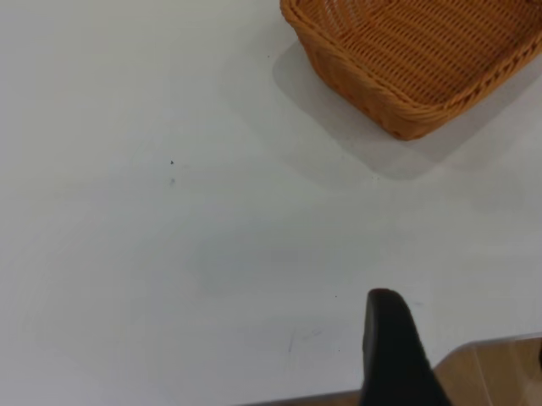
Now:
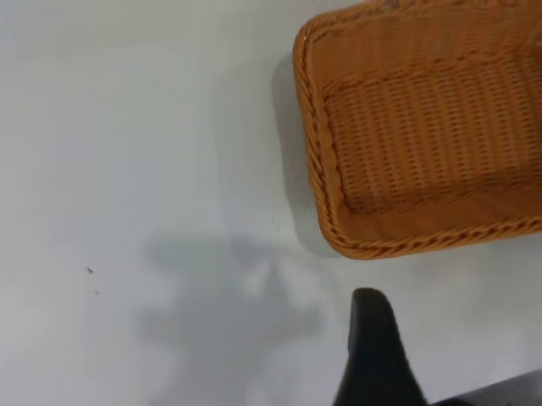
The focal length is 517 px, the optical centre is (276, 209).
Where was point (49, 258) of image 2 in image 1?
[142, 147]
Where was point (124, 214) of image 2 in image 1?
[214, 120]
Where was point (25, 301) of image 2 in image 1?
[112, 179]
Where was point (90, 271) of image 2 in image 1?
[171, 162]
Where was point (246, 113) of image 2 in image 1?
hidden
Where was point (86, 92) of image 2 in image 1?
[203, 33]
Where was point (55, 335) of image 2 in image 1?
[130, 210]
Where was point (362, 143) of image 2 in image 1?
[444, 78]
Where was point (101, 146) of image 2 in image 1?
[206, 70]
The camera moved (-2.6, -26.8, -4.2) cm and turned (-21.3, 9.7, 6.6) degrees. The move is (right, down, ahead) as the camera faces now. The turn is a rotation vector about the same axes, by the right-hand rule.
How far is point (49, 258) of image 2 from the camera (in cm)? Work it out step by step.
Same point in image 1: (142, 147)
Lens distortion: small
With the camera's turn undone = (142, 147) rotated by (21.3, -9.7, -6.6) degrees = (-1, -54)
Disparity in y = -54 - 258 = -312 px
Pixels from centre = -54 - 209 = -263 px
Depth = (focal length * move down - pixels from centre * move ahead) / disparity = (517 * (-26.8) - (-263) * (-4.2)) / (-312) = (-13855.6 - 1104.6) / (-312) = -14960.2 / (-312) = 47.9 cm
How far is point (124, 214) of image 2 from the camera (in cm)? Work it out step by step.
Same point in image 1: (214, 120)
Lens distortion: small
With the camera's turn undone = (214, 120) rotated by (21.3, -9.7, -6.6) degrees = (80, -96)
Disparity in y = -96 - 214 = -310 px
Pixels from centre = -96 - 209 = -305 px
Depth = (focal length * move down - pixels from centre * move ahead) / disparity = (517 * (-26.8) - (-305) * (-4.2)) / (-310) = (-13855.6 - 1281) / (-310) = -15136.6 / (-310) = 48.8 cm
